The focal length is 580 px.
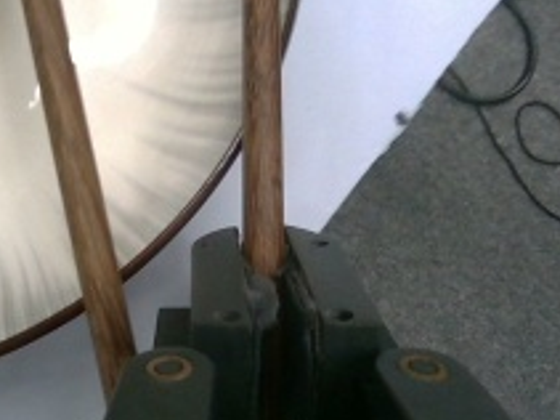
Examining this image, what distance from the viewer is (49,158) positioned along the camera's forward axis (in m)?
0.120

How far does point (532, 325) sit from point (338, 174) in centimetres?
84.8

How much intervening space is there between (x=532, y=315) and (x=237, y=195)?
0.864m

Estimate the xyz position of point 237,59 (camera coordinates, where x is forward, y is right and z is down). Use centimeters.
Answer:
(11.7, -0.9, -3.0)

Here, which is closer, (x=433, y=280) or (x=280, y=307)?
(x=280, y=307)

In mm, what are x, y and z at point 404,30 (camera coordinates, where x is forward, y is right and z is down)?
(158, 32, -47)

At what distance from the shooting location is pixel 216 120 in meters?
0.111

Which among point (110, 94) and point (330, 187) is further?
point (330, 187)

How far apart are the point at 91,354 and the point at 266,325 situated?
6.2 cm

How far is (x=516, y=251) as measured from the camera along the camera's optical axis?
898 mm

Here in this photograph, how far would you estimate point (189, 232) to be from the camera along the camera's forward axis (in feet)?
0.450

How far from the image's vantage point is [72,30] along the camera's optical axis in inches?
5.01

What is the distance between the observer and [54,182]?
119 millimetres

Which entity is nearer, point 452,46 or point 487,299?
point 452,46

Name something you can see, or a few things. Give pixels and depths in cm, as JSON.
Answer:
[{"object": "smooth brown wooden chopstick", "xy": [261, 86], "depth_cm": 10.0}]

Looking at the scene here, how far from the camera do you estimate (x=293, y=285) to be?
0.089 meters

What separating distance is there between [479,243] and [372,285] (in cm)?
17.5

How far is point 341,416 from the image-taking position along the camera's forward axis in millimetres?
78
